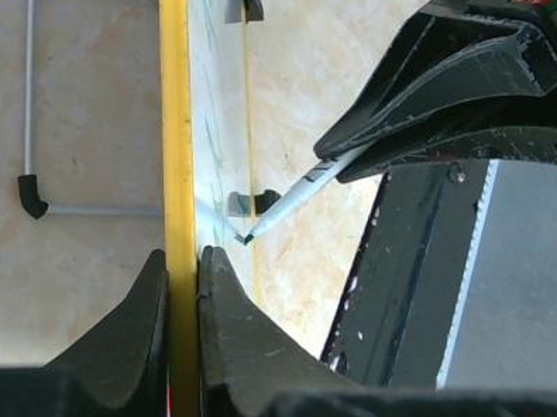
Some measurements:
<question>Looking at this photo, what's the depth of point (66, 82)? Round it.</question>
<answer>About 36 cm from the camera.</answer>
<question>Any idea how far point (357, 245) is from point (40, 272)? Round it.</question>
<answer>roughly 26 cm</answer>
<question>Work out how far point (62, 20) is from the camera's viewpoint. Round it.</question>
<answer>It's 36 cm away.</answer>
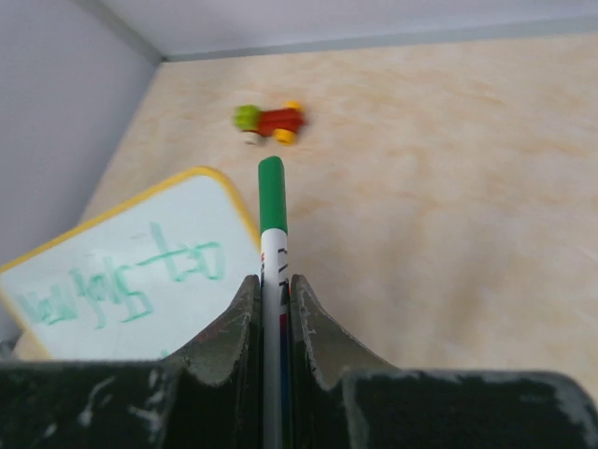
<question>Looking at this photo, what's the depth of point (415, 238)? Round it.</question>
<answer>About 43 cm from the camera.</answer>
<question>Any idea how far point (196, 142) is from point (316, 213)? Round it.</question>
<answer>roughly 32 cm</answer>
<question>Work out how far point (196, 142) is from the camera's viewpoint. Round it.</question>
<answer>It's 72 cm away.</answer>
